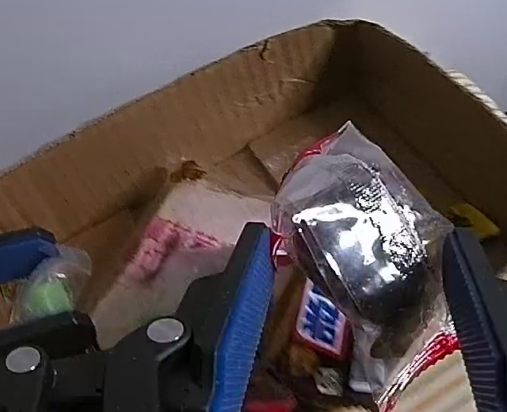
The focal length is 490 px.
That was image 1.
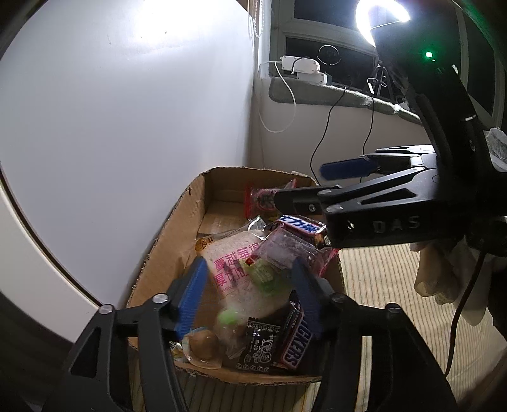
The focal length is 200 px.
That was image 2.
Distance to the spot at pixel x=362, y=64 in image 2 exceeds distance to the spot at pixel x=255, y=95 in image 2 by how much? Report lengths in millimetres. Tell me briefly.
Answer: by 578mm
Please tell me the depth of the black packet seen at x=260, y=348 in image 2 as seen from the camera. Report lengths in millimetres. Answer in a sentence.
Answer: The black packet seen at x=260, y=348 in image 2 sits about 126mm away.
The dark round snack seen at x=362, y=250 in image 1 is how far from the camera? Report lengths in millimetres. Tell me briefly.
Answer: Looks like 111mm.
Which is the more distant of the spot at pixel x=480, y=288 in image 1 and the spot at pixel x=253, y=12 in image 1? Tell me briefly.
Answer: The spot at pixel x=253, y=12 in image 1, I'd say.
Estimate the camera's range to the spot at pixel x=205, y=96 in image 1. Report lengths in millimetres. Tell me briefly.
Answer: Around 257mm.
